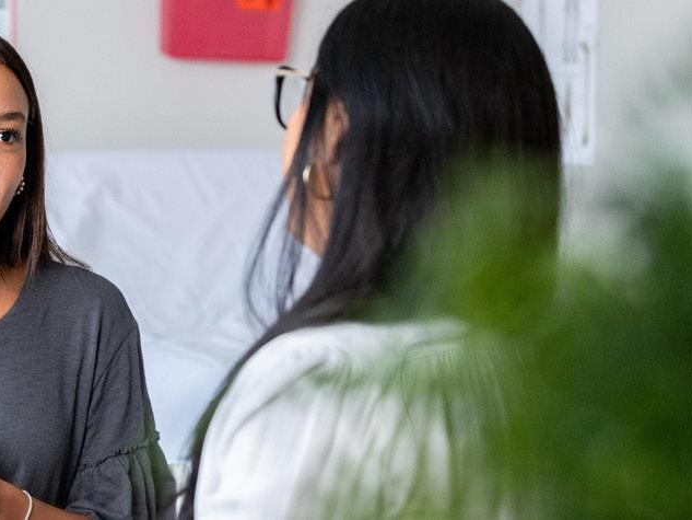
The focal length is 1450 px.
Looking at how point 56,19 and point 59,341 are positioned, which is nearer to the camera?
point 59,341

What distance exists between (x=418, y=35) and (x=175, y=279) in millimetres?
1995

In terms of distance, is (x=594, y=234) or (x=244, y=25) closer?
(x=594, y=234)

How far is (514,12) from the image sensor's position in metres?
0.91

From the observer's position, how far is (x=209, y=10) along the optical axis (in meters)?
3.30

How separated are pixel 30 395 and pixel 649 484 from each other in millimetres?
1292

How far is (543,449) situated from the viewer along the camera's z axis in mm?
236

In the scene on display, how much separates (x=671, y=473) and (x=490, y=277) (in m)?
0.04

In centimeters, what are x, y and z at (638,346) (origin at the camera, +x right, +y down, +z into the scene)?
(5, 1, 23)

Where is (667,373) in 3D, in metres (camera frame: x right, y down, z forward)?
(0.05, 0.02, 0.23)

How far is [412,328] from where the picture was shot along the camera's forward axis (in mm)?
281

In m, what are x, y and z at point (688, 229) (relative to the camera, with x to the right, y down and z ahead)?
(0.05, 0.00, 0.23)

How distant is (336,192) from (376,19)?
11 centimetres

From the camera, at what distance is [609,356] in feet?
0.76

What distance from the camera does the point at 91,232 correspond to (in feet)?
9.46

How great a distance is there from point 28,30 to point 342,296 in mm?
2549

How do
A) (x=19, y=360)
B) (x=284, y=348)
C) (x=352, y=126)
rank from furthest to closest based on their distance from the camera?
1. (x=19, y=360)
2. (x=352, y=126)
3. (x=284, y=348)

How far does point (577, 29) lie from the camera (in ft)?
11.6

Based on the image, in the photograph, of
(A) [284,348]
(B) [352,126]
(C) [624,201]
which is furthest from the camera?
(B) [352,126]

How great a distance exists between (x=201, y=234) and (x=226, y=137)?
1.65ft

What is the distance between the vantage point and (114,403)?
4.98 ft

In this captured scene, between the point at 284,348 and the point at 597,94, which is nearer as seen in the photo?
the point at 284,348

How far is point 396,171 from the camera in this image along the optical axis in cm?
89
